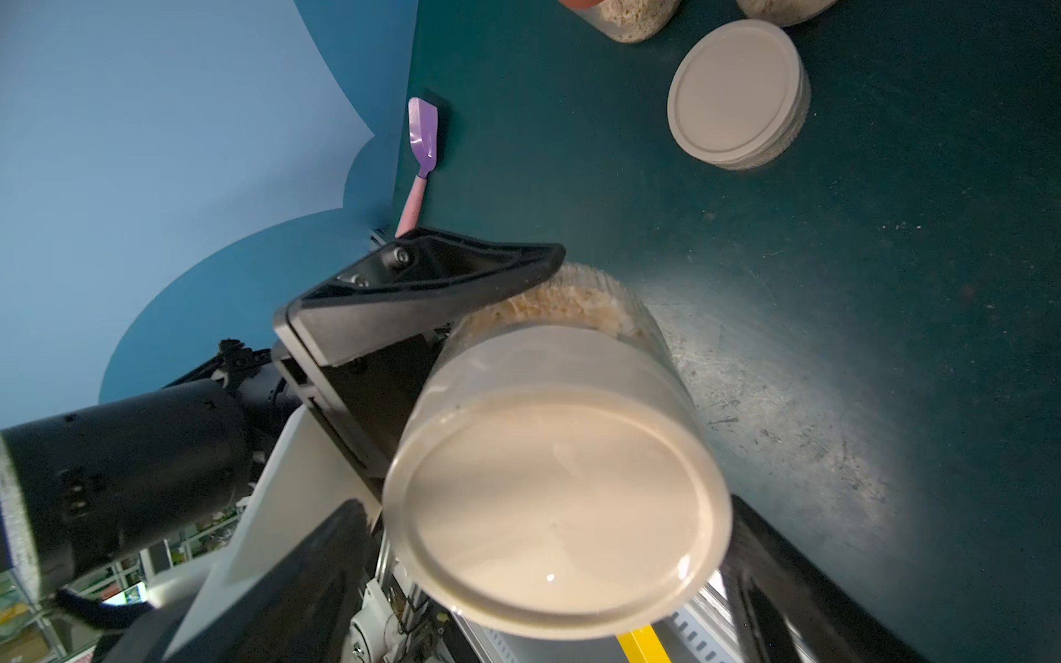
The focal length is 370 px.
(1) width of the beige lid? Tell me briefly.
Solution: The beige lid: about 7.7 cm.
